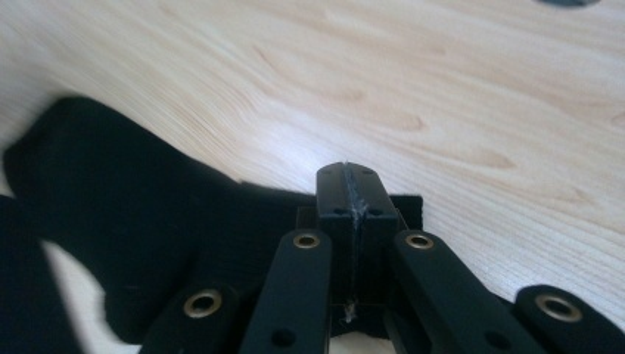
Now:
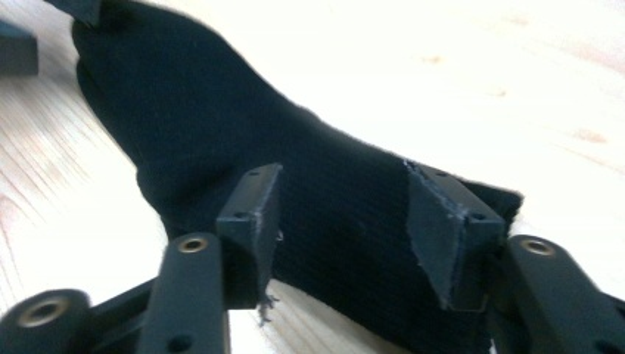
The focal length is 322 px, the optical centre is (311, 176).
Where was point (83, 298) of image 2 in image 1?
on the gripper
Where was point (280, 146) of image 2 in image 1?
[210, 203]
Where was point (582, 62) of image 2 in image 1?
[496, 86]
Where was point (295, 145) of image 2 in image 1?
[223, 200]
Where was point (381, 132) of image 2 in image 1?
[305, 177]
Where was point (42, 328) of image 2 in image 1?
on the gripper
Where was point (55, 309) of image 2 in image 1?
on the gripper
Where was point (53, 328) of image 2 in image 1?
on the gripper
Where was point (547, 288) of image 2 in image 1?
on the gripper
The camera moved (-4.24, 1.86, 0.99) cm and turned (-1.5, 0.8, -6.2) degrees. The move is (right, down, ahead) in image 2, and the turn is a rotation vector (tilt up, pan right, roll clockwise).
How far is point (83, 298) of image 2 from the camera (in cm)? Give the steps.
Match in image 1: it moves with the camera, so can't triangulate
Depth: about 5.6 cm
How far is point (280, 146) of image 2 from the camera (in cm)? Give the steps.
Match in image 1: (210, 203)
Lens distortion: small
Corrected for the turn = (210, 203) rotated by (1.5, -0.8, 6.2) degrees = (203, 183)
Shift in x = 203 - 280 = -77 px
Pixels from centre = 203 - 311 = -108 px
Depth = (focal length * move right - pixels from centre * move ahead) / shift = (322 * (-4.24) - (-108) * 0.99) / (-77) = (-1365.28 - (-106.92)) / (-77) = -1258.36 / (-77) = 16.3 cm
